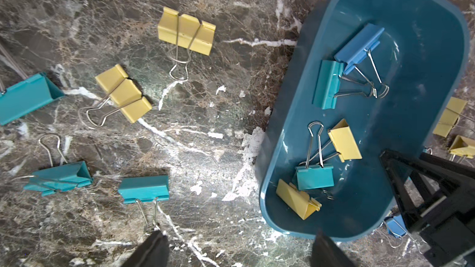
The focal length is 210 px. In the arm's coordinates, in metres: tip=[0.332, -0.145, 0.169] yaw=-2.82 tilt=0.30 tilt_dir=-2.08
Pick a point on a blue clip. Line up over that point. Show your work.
Blue clip: pixel (144, 189)
Going straight down, the gripper lands at: (208, 134)
Gap right in the image ≈ -0.073 m
Gap up in the image ≈ -0.048 m
Image right, in the arm's axes = (cos(yaw), sin(yaw)) = (cos(-2.82), sin(-2.82)) = (-0.949, -0.316)
Image up, in the arm's axes = (-sin(yaw), cos(yaw)) = (0.316, -0.949)
Move = gap right × image right + gap up × image up = -0.073 × (-0.949, -0.316) + (-0.048) × (0.316, -0.949) = (0.054, 0.069) m
Goal = tip + move = (0.332, -0.145) + (0.054, 0.069) = (0.386, -0.076) m
Distance to move = √(0.054² + 0.069²) = 0.088 m
Lined up before moving (within 0.02 m)? 0.088 ≥ 0.02, so no
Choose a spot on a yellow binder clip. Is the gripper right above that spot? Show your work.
Yellow binder clip: pixel (115, 83)
Going straight down, the gripper lands at: (208, 134)
Gap right in the image ≈ -0.087 m
Gap up in the image ≈ 0.059 m
Image right, in the arm's axes = (cos(yaw), sin(yaw)) = (cos(-2.82), sin(-2.82)) = (-0.949, -0.316)
Image up, in the arm's axes = (-sin(yaw), cos(yaw)) = (0.316, -0.949)
Move = gap right × image right + gap up × image up = -0.087 × (-0.949, -0.316) + 0.059 × (0.316, -0.949) = (0.101, -0.028) m
Goal = tip + move = (0.332, -0.145) + (0.101, -0.028) = (0.433, -0.173) m
Distance to move = √(0.101² + (-0.028)²) = 0.105 m
Lined up (within 0.02 m)? 0.105 ≥ 0.02, so no
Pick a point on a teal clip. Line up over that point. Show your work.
Teal clip: pixel (315, 176)
Going straight down, the gripper lands at: (208, 134)
Gap right in the image ≈ 0.132 m
Gap up in the image ≈ -0.053 m
Image right, in the arm's axes = (cos(yaw), sin(yaw)) = (cos(-2.82), sin(-2.82)) = (-0.949, -0.316)
Image up, in the arm's axes = (-sin(yaw), cos(yaw)) = (0.316, -0.949)
Move = gap right × image right + gap up × image up = 0.132 × (-0.949, -0.316) + (-0.053) × (0.316, -0.949) = (-0.142, 0.009) m
Goal = tip + move = (0.332, -0.145) + (-0.142, 0.009) = (0.190, -0.136) m
Distance to move = √((-0.142)² + 0.009²) = 0.142 m
Lined up before moving (within 0.02 m)? 0.142 ≥ 0.02, so no
